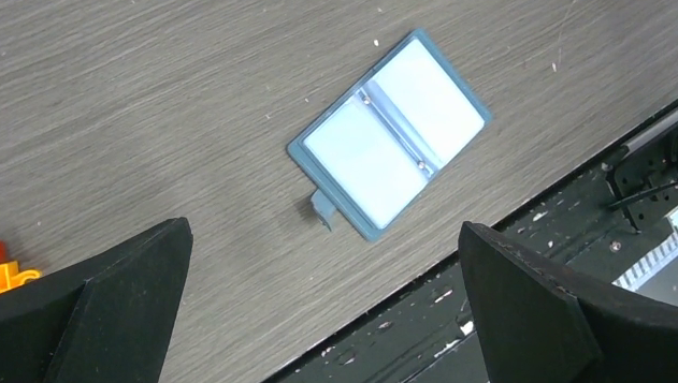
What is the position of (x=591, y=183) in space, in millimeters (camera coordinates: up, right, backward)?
(8, 247, -455)

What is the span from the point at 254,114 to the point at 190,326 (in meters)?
0.16

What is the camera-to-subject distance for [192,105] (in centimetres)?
34.1

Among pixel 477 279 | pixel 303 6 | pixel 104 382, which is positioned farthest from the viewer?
pixel 303 6

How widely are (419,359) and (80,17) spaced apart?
37.0 cm

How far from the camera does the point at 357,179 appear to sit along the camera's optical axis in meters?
0.37

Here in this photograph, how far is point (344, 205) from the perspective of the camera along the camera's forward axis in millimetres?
370

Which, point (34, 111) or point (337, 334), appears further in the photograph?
point (337, 334)

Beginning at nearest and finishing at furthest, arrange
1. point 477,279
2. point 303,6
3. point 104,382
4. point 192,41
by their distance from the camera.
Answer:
point 104,382 < point 477,279 < point 192,41 < point 303,6

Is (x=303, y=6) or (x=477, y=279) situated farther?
(x=303, y=6)

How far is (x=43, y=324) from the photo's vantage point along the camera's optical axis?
0.07 meters

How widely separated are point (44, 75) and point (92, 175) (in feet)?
0.25

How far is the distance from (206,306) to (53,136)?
159 mm

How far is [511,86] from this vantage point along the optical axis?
1.411 feet

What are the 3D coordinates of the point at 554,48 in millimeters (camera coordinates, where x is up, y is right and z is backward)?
(139, 210, -447)

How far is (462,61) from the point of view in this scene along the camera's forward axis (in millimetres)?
415

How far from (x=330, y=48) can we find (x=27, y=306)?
13.04 inches

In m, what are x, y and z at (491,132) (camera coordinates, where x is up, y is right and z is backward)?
(0.054, 0.139, -0.422)

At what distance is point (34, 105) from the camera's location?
0.31 metres

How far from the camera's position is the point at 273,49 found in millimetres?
361

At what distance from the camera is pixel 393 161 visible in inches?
14.91

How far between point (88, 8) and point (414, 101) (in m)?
0.26
